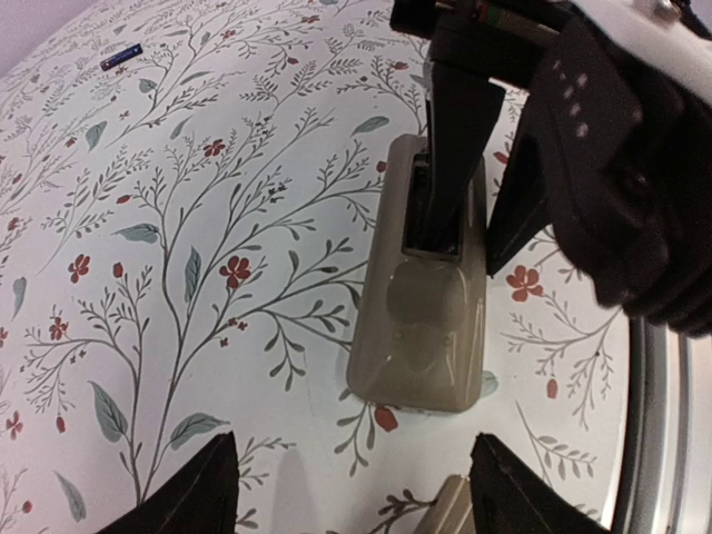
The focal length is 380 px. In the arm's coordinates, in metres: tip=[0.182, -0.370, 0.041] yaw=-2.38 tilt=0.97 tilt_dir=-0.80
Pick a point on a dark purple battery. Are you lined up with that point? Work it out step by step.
Dark purple battery: at (131, 50)
Where the gripper would land if lowered vertically: (355, 456)
Offset right in the image: about -0.215 m
Offset up in the image: about 0.317 m
Image right, in the arm's axes = (cos(yaw), sin(yaw)) = (cos(-2.38), sin(-2.38)) = (-0.724, -0.690)
Image up, in the arm's axes = (-sin(yaw), cos(yaw)) = (0.690, -0.724)
Move = offset right * image right + offset up * image up = -0.215 * (-0.724, -0.690) + 0.317 * (0.690, -0.724) = (0.374, -0.081) m
New position = tip + move = (0.182, -0.370) + (0.374, -0.081) = (0.556, -0.451) m
Length of the move = sqrt(0.374^2 + (-0.081)^2) = 0.383 m
Lined up (within 0.02 m)? 0.383 >= 0.02, so no
